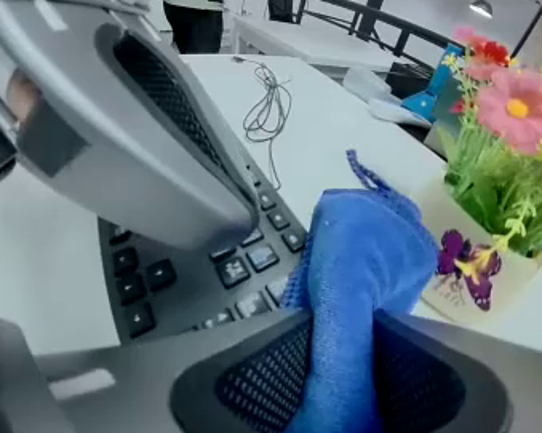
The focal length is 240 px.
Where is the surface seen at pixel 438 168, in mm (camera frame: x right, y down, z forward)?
(240, -69, 288)

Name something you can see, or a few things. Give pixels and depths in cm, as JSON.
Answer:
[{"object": "blue cloth", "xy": [354, 274], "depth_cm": 10.1}]

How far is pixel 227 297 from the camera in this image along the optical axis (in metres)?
0.135

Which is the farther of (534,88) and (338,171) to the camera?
(338,171)

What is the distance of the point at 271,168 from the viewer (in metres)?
0.245

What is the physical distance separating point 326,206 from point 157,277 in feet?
0.341

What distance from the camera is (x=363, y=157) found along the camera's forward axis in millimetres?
281

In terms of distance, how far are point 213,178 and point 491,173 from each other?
0.143m

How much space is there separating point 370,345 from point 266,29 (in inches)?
40.44

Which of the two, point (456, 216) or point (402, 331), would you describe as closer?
point (402, 331)

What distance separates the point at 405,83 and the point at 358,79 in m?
0.143

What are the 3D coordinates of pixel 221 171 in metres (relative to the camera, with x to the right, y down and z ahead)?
(-0.018, -0.016, 0.088)

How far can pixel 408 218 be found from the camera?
0.114m

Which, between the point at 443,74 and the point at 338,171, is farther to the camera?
the point at 443,74

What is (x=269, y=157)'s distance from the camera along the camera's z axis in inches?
10.11

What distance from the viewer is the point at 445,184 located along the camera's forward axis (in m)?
0.137

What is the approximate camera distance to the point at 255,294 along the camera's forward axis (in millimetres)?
134

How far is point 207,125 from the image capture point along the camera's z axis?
9.6 centimetres
